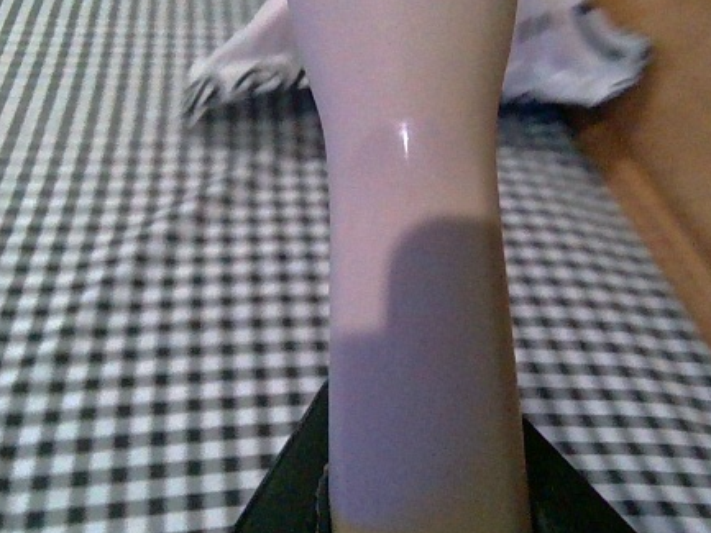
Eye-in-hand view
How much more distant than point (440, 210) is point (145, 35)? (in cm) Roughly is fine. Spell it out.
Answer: Fifty-five centimetres
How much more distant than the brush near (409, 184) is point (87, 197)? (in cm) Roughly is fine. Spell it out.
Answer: Thirty-eight centimetres
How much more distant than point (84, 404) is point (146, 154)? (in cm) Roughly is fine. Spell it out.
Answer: Fourteen centimetres
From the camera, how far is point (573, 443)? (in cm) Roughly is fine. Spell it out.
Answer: Forty centimetres
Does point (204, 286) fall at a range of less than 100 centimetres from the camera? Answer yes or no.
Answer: Yes
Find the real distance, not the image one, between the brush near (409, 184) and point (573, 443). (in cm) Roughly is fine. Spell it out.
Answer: Thirty-six centimetres
